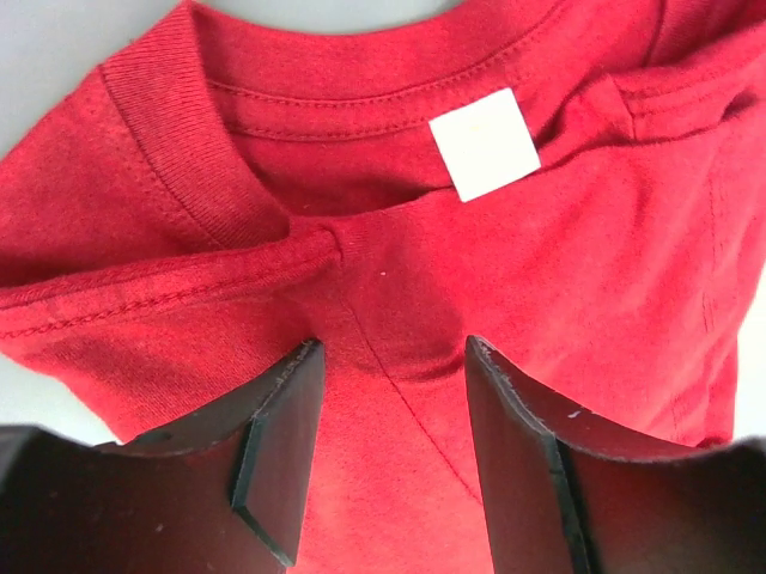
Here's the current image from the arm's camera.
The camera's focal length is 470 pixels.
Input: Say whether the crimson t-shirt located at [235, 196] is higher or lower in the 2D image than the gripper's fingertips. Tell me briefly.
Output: In the 2D image, the crimson t-shirt located at [235, 196] appears higher than the gripper's fingertips.
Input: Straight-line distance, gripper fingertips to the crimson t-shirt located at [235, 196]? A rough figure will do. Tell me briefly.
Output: 66 mm away.
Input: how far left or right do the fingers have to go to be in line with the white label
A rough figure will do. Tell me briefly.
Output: Looks like 26 mm to the right.
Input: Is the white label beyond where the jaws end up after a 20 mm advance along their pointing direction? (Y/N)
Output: Y
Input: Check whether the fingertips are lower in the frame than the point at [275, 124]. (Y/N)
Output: Y.
